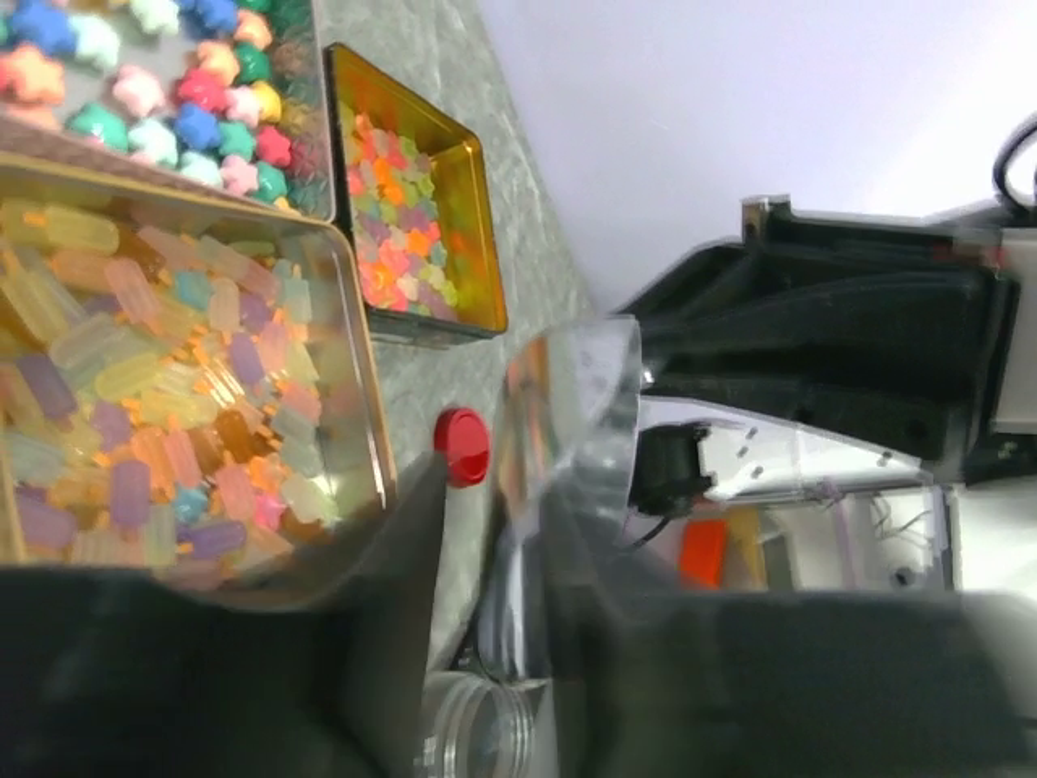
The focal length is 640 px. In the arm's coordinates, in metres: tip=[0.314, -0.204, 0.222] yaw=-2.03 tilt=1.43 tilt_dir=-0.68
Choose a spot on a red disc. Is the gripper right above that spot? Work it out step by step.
Red disc: pixel (462, 436)
Spot straight below the gripper: (73, 543)
Gap right in the image ≈ 0.257 m
Gap up in the image ≈ 0.130 m
Image right, in the arm's axes = (cos(yaw), sin(yaw)) = (cos(-2.03), sin(-2.03)) = (-0.443, -0.896)
Image up, in the arm's axes = (-sin(yaw), cos(yaw)) = (0.896, -0.443)
Move = gap right × image right + gap up × image up = 0.257 × (-0.443, -0.896) + 0.130 × (0.896, -0.443) = (0.003, -0.288) m
New position = tip + move = (0.314, -0.204) + (0.003, -0.288) = (0.317, -0.492) m
Length of the move = √(0.003² + (-0.288)²) = 0.288 m
Lined up (within 0.02 m)? 0.288 ≥ 0.02, so no
